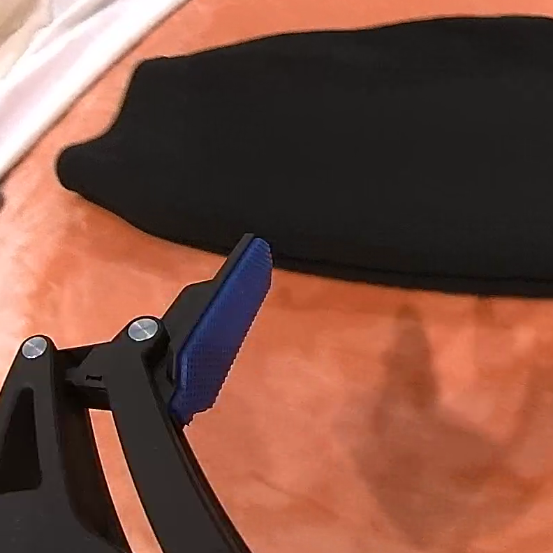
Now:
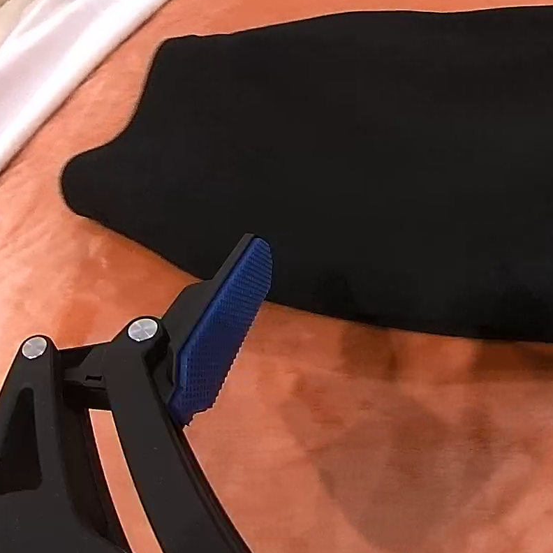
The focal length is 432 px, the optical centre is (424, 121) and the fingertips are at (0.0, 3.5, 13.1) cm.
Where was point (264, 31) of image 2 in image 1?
[223, 52]
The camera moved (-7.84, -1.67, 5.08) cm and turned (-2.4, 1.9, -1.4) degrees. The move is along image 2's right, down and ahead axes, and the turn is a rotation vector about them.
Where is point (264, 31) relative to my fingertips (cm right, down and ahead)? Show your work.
In image 1: (223, 52)
Lens distortion: too large to triangulate
Estimated depth ≈ 26.9 cm
Right of the camera ≈ -10.6 cm
Down from the camera ≈ -5.9 cm
Offset = (right, down, depth) - fingertips = (-10.6, -5.9, 26.9) - (0.0, 3.5, 13.1) = (-10.6, -9.4, 13.8) cm
Between the fingers? no
